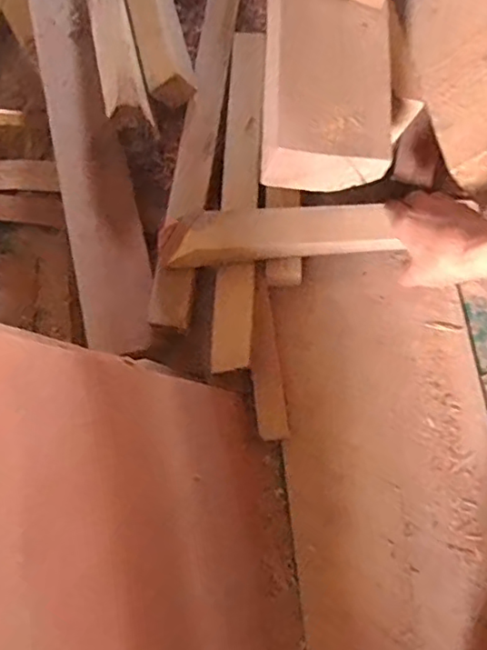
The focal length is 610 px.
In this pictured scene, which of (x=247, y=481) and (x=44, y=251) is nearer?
(x=247, y=481)

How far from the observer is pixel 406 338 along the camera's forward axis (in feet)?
2.277

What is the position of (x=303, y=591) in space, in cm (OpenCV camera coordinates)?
(6.3, 27.3, 64.1)

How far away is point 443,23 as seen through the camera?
638mm

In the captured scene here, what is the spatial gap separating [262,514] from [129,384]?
8.65 inches

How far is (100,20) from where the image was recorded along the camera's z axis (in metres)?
0.774

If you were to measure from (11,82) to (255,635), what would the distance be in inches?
28.64

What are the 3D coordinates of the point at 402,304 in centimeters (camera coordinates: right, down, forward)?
(18.5, -2.5, 70.5)

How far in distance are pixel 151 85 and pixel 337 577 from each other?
595mm

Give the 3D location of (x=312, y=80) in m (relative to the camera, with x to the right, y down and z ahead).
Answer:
(0.067, -0.238, 0.584)

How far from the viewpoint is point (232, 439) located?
618 mm

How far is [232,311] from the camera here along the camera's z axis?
0.686m

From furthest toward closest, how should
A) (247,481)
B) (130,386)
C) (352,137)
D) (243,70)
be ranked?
(243,70) > (247,481) > (352,137) > (130,386)

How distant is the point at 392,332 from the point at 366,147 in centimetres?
22.4

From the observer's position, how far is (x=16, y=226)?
2.547 feet

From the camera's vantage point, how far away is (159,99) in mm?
742

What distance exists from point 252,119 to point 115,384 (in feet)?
1.229

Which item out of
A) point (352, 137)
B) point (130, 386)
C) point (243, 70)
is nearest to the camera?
point (130, 386)

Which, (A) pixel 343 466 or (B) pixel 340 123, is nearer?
(B) pixel 340 123

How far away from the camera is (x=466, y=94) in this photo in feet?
1.875

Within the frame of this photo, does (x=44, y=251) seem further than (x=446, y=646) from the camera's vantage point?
Yes

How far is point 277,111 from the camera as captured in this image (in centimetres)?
56.8

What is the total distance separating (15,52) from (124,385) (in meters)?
0.554
